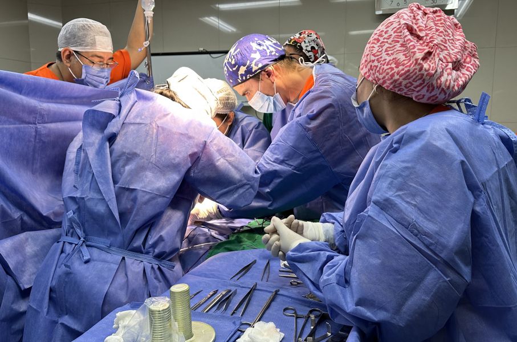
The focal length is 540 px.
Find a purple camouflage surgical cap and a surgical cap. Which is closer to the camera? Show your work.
Purple camouflage surgical cap: at (251, 57), depth ~ 206.3 cm
Surgical cap: at (420, 55), depth ~ 116.3 cm
Compare the depths: 116.3 < 206.3
Answer: surgical cap
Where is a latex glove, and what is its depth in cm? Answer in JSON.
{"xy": [281, 238], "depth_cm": 145.5}
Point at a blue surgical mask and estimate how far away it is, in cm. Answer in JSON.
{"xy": [366, 112], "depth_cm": 134.4}
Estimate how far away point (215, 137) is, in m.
1.589
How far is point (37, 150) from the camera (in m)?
1.735
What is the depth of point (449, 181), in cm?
110.2
